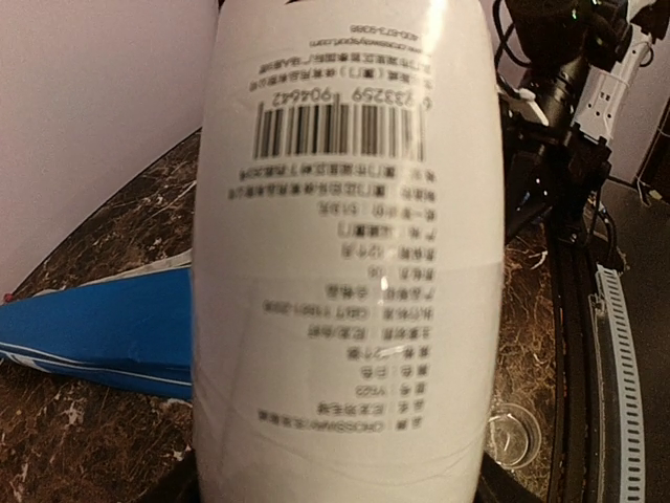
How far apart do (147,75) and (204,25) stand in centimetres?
20.9

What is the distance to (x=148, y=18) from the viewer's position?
20.69 inches

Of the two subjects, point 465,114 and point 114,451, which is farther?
point 114,451

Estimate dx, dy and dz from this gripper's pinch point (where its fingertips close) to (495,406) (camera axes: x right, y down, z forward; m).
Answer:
(0.164, 0.096, 0.211)

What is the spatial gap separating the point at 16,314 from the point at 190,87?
598mm

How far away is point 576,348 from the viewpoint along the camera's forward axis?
34.0cm

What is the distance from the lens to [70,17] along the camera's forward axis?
379mm

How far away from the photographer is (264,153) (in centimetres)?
4.4

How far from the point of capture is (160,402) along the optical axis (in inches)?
12.04

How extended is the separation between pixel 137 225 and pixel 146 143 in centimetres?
23.9

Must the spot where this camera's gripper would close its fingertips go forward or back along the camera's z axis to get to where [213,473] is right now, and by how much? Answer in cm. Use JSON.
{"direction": "back", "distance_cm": 4.3}

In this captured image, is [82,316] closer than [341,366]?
No

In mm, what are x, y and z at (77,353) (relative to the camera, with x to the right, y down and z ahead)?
(-247, 101, 290)

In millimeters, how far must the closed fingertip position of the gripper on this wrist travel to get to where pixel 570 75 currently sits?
315

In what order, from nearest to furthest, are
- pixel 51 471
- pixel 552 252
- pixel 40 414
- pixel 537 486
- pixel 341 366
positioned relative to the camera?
pixel 341 366 → pixel 537 486 → pixel 51 471 → pixel 40 414 → pixel 552 252

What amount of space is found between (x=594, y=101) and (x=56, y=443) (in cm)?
79.1

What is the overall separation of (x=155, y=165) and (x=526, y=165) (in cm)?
63.1

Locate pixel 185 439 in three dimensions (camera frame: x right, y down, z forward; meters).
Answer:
(-0.128, 0.170, 0.281)

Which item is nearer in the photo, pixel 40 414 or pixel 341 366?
pixel 341 366

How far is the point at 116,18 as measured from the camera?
462mm

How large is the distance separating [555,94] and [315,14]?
28.2 cm

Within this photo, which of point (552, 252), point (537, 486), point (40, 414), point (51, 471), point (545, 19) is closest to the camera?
point (537, 486)

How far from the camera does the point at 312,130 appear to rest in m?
0.04

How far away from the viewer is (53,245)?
0.48m

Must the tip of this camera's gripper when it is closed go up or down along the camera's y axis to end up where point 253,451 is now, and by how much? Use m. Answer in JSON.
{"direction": "up", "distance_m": 0.027}

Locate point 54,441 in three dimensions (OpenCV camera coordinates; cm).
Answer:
(-27.7, 19.3, 25.8)

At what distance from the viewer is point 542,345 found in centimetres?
34.8
